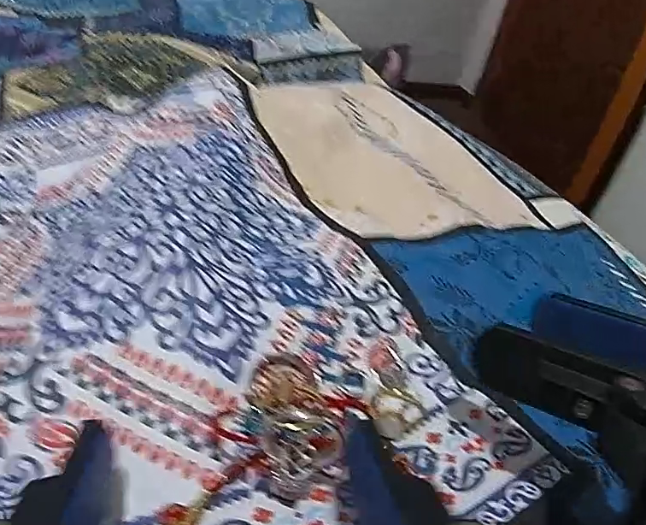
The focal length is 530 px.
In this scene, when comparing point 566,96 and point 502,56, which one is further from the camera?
point 502,56

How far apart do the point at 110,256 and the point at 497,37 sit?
2.244 meters

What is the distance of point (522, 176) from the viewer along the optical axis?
0.376m

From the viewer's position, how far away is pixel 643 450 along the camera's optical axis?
0.087 m

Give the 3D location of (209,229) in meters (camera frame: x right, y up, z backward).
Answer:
(-0.042, 0.013, -0.194)

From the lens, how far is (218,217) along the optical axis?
202 mm

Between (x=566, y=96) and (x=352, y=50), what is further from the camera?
(x=566, y=96)

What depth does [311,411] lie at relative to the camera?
0.506 ft

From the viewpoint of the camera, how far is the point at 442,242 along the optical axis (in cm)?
24.8

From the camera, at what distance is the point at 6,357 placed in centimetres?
13.9

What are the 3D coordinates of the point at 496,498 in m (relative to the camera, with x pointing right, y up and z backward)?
(0.051, -0.064, -0.130)

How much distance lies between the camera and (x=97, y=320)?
0.152 meters

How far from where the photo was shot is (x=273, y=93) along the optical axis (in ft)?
1.146

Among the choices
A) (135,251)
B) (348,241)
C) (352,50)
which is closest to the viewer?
(135,251)

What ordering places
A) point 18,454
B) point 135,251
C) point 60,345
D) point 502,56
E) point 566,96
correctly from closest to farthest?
point 18,454
point 60,345
point 135,251
point 566,96
point 502,56

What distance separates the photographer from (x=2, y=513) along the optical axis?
0.106m

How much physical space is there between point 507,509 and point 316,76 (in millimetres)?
542

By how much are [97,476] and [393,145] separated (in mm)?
306

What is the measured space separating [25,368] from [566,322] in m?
0.174

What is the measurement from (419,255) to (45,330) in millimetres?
155

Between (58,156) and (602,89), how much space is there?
5.869ft

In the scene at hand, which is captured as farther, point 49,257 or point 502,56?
point 502,56

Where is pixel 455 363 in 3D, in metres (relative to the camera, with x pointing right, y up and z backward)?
(0.048, -0.036, -0.184)
